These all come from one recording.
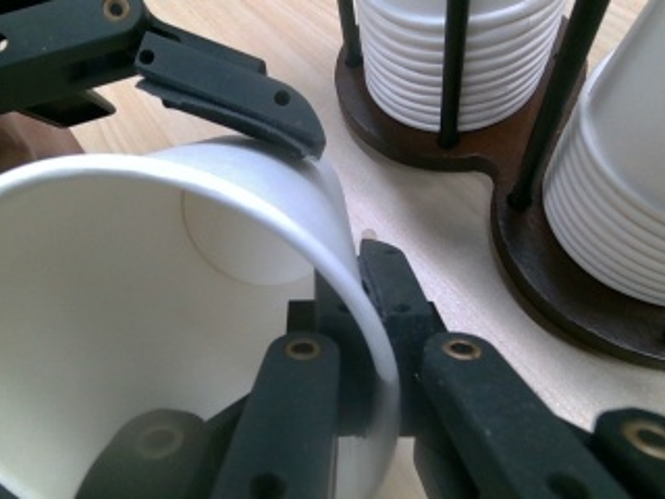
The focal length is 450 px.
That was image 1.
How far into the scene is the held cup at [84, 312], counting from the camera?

The range from the camera to the held cup at [84, 312] is 3.9 in.

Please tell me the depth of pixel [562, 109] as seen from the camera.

In this image, the depth of pixel [562, 109] is roughly 4.9 in.

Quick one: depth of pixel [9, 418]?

Relative to the camera, pixel [9, 418] sits at a depth of 3.2 in.

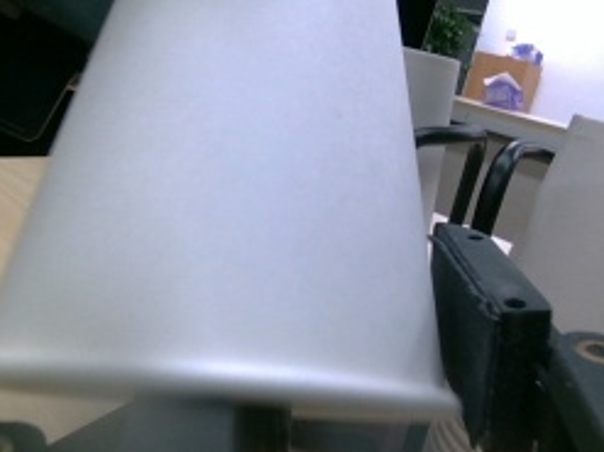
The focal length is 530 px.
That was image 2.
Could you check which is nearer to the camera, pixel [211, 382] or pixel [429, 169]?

Of pixel [211, 382] and pixel [429, 169], nearest the camera position is pixel [211, 382].

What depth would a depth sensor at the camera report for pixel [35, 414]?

From where the picture was taken, pixel [35, 414] is about 7.7 in away.

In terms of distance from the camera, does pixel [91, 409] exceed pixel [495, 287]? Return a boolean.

true

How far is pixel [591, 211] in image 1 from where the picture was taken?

The camera sees pixel [591, 211] in image 1 at a depth of 5.3 in.

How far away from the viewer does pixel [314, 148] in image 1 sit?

The camera sees pixel [314, 148] in image 1 at a depth of 3.3 in.

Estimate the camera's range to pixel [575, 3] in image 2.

The camera depth at pixel [575, 3] in image 2 is 104.0 in.

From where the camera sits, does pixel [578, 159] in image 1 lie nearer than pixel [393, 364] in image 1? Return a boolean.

false

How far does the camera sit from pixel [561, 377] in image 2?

The camera is separated from pixel [561, 377] in image 2 by 2.6 in.

